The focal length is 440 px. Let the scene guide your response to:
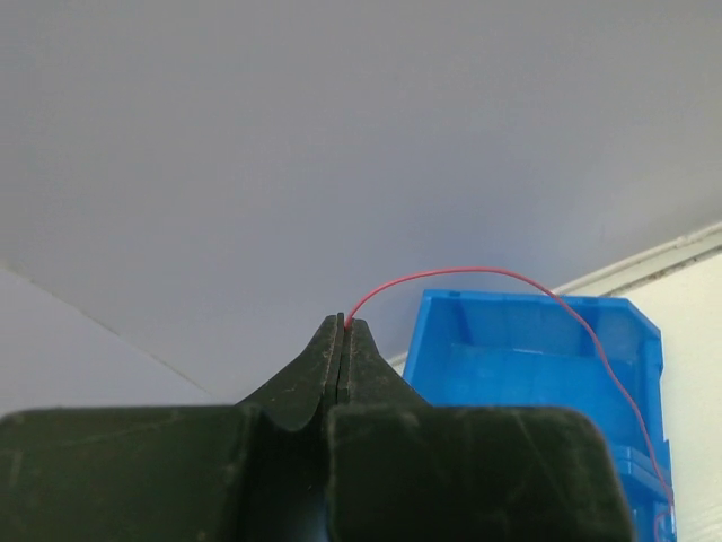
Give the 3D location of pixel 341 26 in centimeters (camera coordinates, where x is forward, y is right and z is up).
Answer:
(28.6, -1.5, 16.4)

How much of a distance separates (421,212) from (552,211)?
0.499 ft

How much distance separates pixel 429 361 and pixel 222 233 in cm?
25.5

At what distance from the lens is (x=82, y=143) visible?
29.8cm

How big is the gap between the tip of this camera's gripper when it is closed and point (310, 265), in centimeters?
29.5

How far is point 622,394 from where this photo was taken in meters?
0.465

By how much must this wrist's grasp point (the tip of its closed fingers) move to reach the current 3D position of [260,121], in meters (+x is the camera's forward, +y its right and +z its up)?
(0.171, -0.070, 0.129)

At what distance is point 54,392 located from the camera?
0.339 metres

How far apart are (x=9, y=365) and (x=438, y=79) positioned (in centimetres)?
37.6

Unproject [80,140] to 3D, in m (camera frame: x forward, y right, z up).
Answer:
(0.296, -0.192, 0.093)

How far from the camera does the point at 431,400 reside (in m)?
0.495

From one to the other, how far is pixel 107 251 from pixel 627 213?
538mm

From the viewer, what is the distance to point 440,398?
52.2cm

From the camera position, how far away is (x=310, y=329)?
1.682ft

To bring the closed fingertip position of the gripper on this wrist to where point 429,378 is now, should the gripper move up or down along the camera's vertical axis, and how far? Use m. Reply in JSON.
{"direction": "down", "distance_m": 0.096}

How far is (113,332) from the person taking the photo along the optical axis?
43.3cm

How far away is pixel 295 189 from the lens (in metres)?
0.370

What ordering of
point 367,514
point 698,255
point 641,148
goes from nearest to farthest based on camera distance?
point 367,514, point 641,148, point 698,255

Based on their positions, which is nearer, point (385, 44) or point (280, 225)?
point (385, 44)

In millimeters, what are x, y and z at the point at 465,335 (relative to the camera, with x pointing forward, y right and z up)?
(539, 123, -71)

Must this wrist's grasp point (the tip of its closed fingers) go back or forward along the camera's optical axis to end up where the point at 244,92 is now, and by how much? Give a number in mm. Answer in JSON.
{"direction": "forward", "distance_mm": 152}

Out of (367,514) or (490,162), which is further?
(490,162)

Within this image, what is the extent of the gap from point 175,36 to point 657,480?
0.476 m

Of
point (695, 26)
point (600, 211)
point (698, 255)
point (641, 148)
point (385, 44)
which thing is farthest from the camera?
point (698, 255)

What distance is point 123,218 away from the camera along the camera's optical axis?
348mm

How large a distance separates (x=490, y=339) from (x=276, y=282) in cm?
26.3
